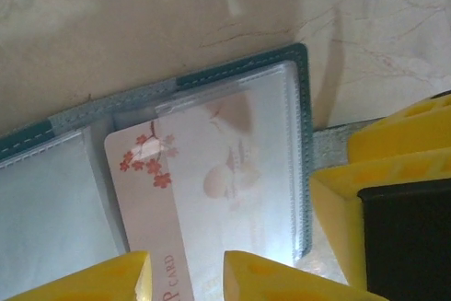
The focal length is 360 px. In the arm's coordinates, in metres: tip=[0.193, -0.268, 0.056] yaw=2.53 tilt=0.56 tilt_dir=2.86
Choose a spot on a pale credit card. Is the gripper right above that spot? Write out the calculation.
Pale credit card: pixel (172, 188)
Where the gripper would land: (141, 221)
Offset right in the picture ≈ 0.012 m
Offset up in the picture ≈ 0.009 m
Picture right, in the arm's axes = (cos(yaw), sin(yaw)) = (cos(2.53), sin(2.53)) = (-0.819, 0.574)
Picture up, in the arm's axes = (-sin(yaw), cos(yaw)) = (-0.574, -0.819)
Move = offset right × picture right + offset up × picture up = 0.012 × (-0.819, 0.574) + 0.009 × (-0.574, -0.819) = (-0.015, 0.000) m
Goal = tip + move = (0.193, -0.268) + (-0.015, 0.000) = (0.178, -0.268) m
Length of the move = √((-0.015)² + 0.000²) = 0.015 m
Lined up (within 0.02 m)? 0.015 < 0.02, so yes
